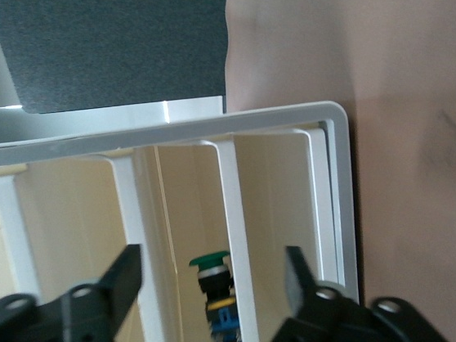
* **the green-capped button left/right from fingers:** 0.8 centimetres left
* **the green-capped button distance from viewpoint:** 26.5 centimetres
